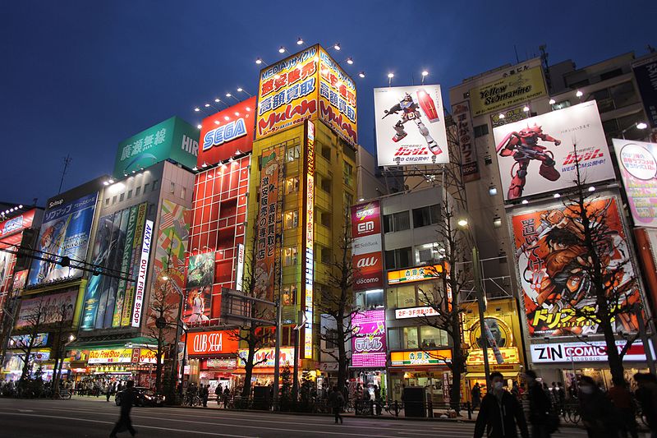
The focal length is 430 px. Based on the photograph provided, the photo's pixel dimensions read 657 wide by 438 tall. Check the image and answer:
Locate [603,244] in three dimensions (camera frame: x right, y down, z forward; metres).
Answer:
(16.99, 1.57, 26.77)

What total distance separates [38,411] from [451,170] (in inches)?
1459

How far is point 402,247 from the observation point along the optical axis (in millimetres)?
36906

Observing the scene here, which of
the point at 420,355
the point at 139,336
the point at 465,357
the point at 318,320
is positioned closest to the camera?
the point at 465,357

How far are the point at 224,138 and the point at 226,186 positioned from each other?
7.27 metres

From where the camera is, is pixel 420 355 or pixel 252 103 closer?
pixel 420 355

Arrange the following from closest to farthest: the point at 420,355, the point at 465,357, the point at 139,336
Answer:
the point at 465,357 → the point at 420,355 → the point at 139,336

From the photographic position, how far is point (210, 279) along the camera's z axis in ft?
145

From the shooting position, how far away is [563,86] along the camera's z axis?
150 ft

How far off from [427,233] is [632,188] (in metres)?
14.6

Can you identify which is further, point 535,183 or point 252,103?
point 252,103

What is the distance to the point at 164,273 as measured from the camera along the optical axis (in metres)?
49.7

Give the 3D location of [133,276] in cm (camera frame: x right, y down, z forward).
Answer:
(-2196, 647, 4872)

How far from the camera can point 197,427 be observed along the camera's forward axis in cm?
1380

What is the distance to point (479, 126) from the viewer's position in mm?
43844

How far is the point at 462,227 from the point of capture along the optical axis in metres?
38.8

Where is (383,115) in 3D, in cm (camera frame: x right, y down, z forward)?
(524, -978, 4091)

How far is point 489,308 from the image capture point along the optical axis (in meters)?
32.9

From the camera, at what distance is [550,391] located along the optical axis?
2614cm

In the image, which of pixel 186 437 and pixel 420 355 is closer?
pixel 186 437

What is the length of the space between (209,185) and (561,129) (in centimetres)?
3709

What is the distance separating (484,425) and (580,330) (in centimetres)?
2581

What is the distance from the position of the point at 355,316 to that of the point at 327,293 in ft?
16.8
